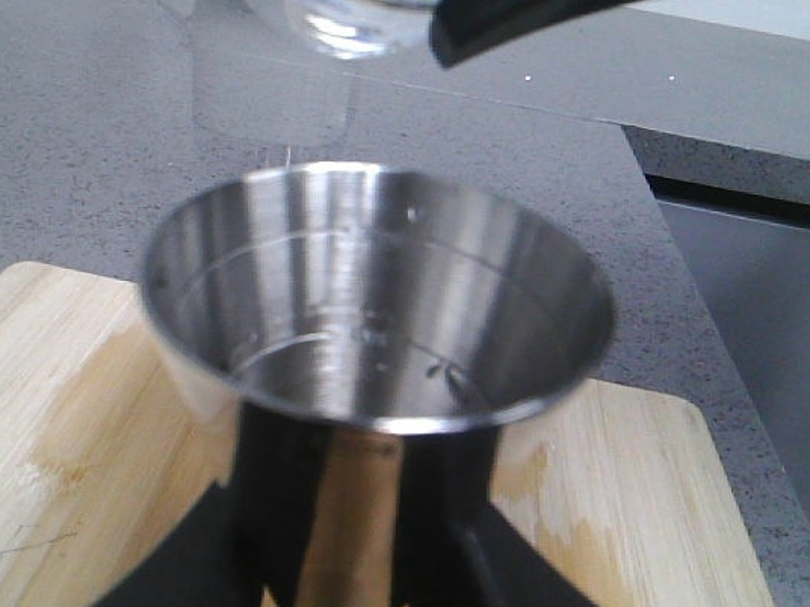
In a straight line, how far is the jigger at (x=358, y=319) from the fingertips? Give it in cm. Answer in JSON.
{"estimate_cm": 3.4}
